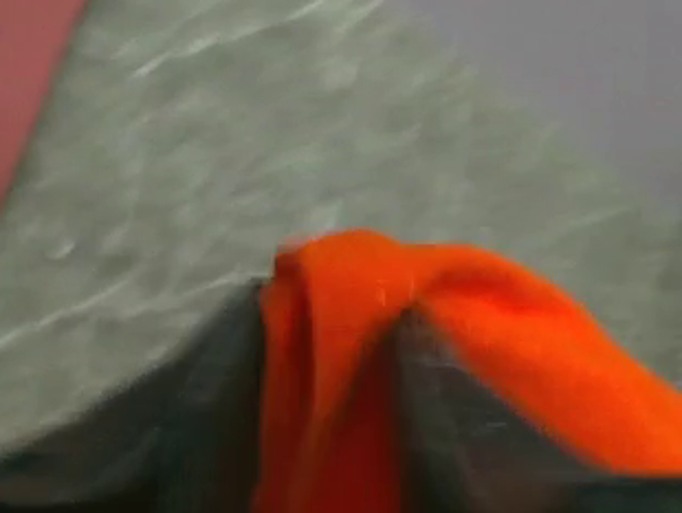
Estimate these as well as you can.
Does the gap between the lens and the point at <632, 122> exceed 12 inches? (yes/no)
yes
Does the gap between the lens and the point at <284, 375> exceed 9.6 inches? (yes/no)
no
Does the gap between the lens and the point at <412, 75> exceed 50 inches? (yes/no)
no
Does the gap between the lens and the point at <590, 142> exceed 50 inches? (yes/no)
no
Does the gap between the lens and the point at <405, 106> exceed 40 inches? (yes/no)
no
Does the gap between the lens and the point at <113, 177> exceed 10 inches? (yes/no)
yes
